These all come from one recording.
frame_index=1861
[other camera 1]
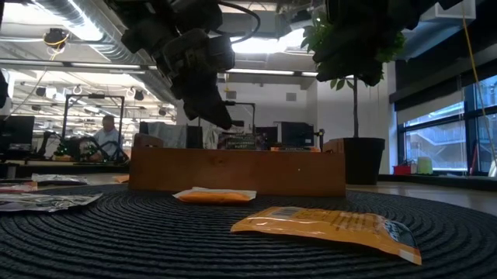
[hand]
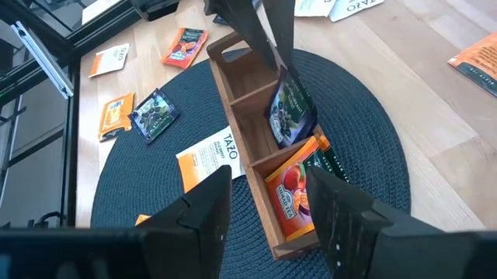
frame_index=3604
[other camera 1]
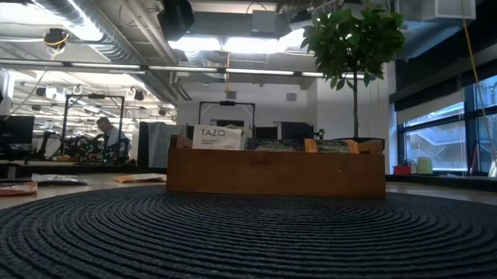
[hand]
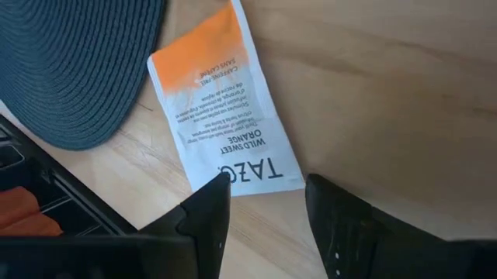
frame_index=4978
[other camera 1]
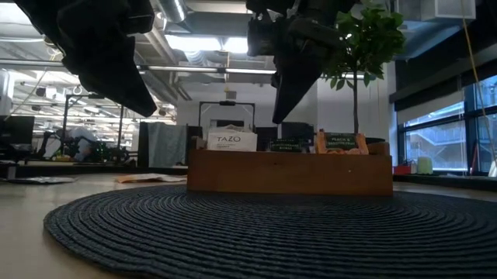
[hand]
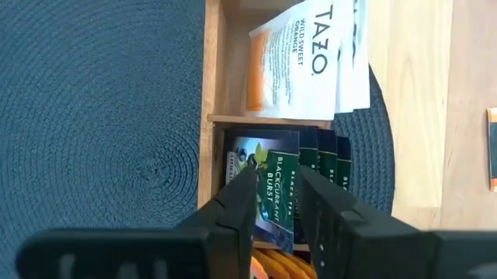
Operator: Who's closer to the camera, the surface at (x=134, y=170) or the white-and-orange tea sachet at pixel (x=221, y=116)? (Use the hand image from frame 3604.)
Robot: The white-and-orange tea sachet at pixel (x=221, y=116).
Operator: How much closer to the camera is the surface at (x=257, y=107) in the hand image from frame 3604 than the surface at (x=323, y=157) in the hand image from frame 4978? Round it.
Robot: 4 centimetres.
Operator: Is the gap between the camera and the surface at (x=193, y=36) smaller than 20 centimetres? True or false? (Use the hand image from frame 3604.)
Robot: True.
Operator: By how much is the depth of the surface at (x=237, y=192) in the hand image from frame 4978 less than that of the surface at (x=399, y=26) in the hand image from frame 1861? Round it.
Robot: 22 centimetres.
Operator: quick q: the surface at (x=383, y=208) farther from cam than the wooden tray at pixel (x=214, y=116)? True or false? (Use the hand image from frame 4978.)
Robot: True.
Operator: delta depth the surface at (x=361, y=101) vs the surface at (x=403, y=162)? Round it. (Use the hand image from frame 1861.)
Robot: Roughly 4 centimetres.
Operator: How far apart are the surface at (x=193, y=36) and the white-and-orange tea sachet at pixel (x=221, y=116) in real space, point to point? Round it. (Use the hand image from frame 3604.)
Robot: Roughly 3 centimetres.
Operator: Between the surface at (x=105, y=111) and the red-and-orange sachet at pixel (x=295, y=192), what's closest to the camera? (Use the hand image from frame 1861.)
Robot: The red-and-orange sachet at pixel (x=295, y=192).
